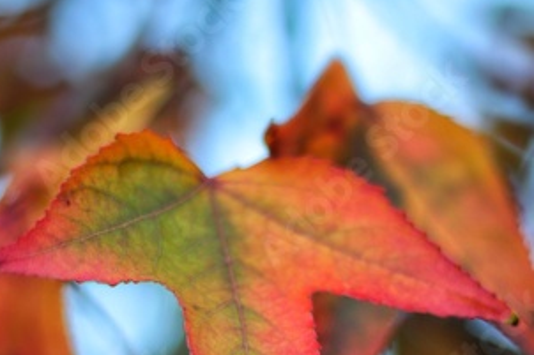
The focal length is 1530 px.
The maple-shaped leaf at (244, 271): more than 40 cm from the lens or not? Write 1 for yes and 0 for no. 0
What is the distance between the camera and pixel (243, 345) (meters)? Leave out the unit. 0.28
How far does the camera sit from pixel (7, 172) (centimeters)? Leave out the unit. 37
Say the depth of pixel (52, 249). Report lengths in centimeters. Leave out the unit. 27
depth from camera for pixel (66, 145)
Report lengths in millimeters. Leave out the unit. 387
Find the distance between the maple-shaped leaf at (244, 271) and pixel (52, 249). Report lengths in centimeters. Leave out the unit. 5
